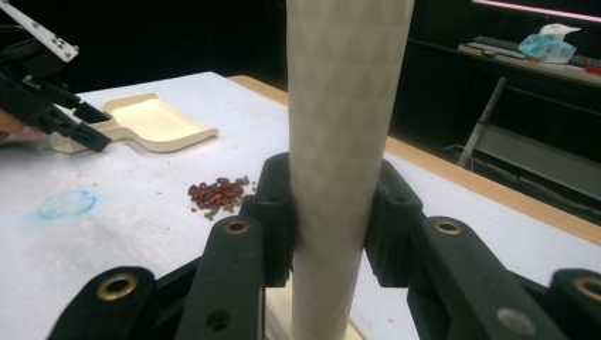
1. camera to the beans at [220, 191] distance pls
approx. 1.2 feet
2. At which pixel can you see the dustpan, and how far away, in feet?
[156, 123], 1.6 feet
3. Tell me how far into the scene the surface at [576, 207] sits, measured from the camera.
approx. 5.1 feet
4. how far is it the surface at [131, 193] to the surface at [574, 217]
approx. 1.9 feet
